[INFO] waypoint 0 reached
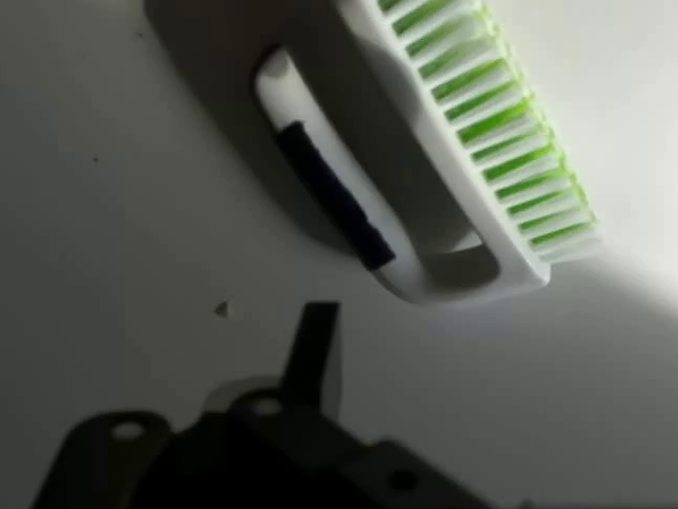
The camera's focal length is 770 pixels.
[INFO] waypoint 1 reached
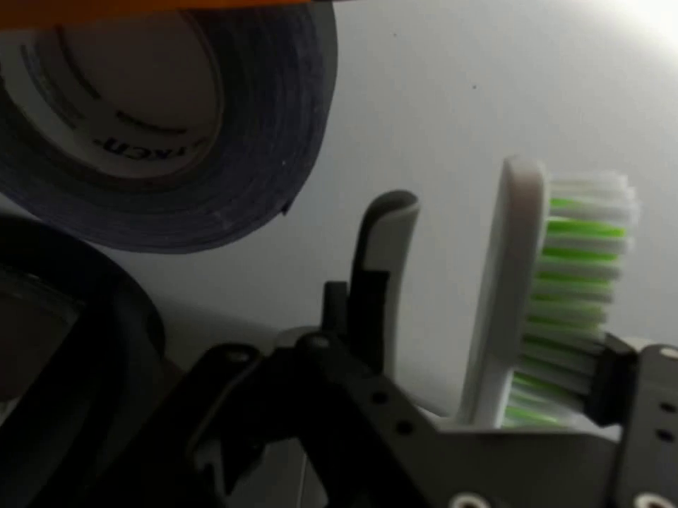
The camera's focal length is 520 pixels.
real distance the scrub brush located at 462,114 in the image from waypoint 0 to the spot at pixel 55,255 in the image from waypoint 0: 0.13 metres
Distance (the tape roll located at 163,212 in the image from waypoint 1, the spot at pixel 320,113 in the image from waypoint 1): 0.08 metres
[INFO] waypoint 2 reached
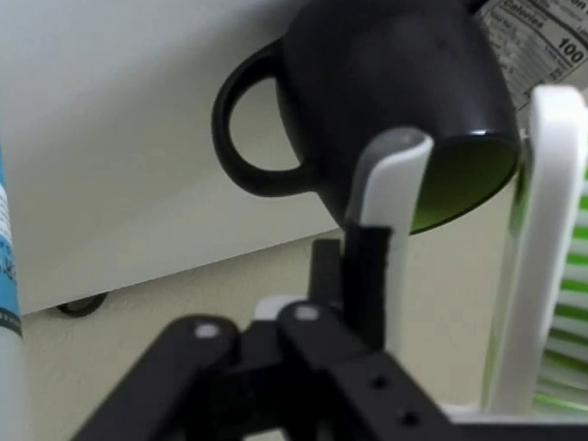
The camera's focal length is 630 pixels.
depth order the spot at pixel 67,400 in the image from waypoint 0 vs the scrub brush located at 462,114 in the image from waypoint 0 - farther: The spot at pixel 67,400 in the image from waypoint 0
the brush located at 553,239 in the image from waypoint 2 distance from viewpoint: 0.12 metres
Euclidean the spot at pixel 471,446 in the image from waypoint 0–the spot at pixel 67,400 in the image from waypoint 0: 0.13 metres
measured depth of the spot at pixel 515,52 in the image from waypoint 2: 0.32 metres
